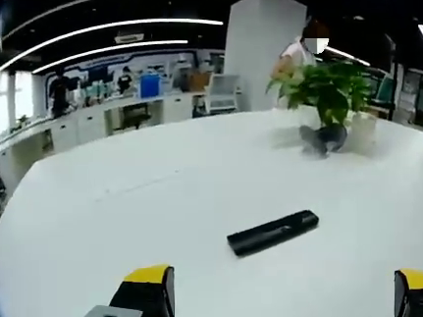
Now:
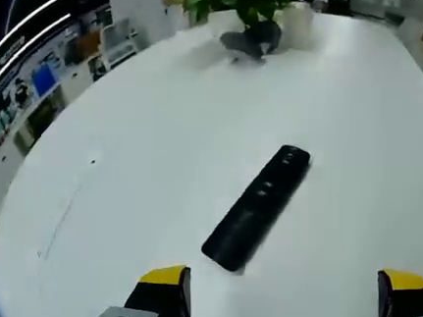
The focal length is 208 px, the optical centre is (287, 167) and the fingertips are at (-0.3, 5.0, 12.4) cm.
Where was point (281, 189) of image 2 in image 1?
[288, 233]
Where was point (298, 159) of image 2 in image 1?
[310, 219]
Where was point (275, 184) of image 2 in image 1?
[288, 226]
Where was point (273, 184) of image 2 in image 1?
[289, 227]
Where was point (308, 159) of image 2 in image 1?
[317, 222]
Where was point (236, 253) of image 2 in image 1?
[246, 247]
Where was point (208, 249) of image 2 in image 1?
[231, 239]
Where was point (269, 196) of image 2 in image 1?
[281, 233]
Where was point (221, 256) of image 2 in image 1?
[237, 244]
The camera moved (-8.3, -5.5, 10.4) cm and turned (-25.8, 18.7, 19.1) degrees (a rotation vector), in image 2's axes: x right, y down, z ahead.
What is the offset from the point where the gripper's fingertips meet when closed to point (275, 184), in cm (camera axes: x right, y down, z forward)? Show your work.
Match in image 1: (288, 226)
Lens distortion: small
Without the rotation = (288, 226) rotated by (25.8, -18.7, -19.1) degrees = (223, 140)
Disparity in x = 223 - 275 = -52 px
Pixels from centre = 223 - 287 = -64 px
Depth = (focal length · move right - pixels from centre · move ahead) / disparity = (208 · (-8.3) - (-64) · 10.4) / (-52) = (-1726.4 - (-665.6)) / (-52) = -1060.8 / (-52) = 20.4 cm
Right of the camera = (x - centre x) · depth / focal length = (275 - 287) · 20.4 / 208 = -1.2 cm
Down from the camera = (y - centre y) · depth / focal length = (184 - 167) · 20.4 / 208 = 1.7 cm
From the fingertips = (right, down, depth) - fingertips = (-1.2, 1.7, 20.4) - (-0.3, 5.0, 12.4) = (-0.9, -3.3, 8.0) cm
Would closing now pinch that exact spot? no
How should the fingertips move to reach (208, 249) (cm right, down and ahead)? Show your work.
Match in image 1: (231, 239)
Lens distortion: large, but it mostly cancels out here
Without the rotation = (231, 239) rotated by (25.8, -18.7, -19.1) degrees = (170, 173)
Disparity in y = 173 - 249 = -76 px
Pixels from centre = 173 - 167 = 6 px
Depth = (focal length · move down - pixels from centre · move ahead) / disparity = (208 · (-5.5) - 6 · 10.4) / (-76) = (-1144 - 62.4) / (-76) = -1206.4 / (-76) = 15.9 cm
Right of the camera ≈ -6.7 cm
Down from the camera ≈ 7.0 cm
From the fingertips = (right, down, depth) - fingertips = (-6.7, 7.0, 15.9) - (-0.3, 5.0, 12.4) = (-6.4, 2.0, 3.5) cm
Would closing now pinch that exact spot? no
